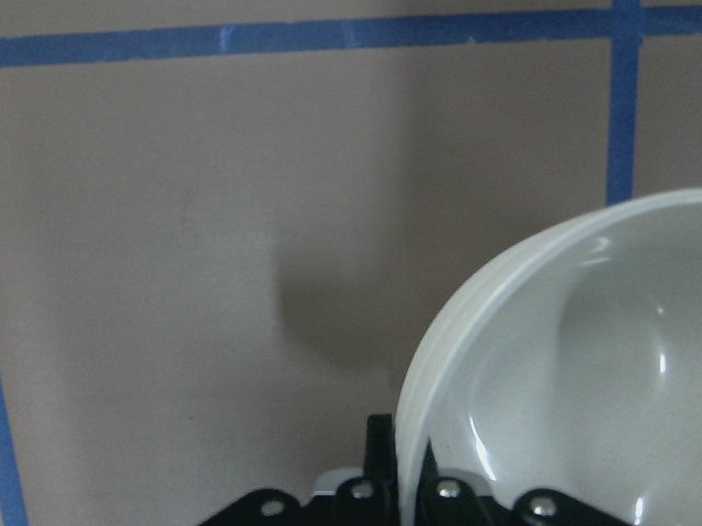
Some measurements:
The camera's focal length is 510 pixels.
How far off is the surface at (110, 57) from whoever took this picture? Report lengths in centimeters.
Estimated at 17.5 centimeters.
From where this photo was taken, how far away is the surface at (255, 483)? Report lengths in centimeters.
Looks like 20.4 centimeters.
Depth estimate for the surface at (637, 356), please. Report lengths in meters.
Roughly 0.195 meters from the viewpoint.
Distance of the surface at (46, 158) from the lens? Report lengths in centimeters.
It's 18.0 centimeters away.
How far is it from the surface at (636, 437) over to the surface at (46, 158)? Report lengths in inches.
About 9.6 inches.
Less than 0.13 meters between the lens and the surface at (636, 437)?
No.
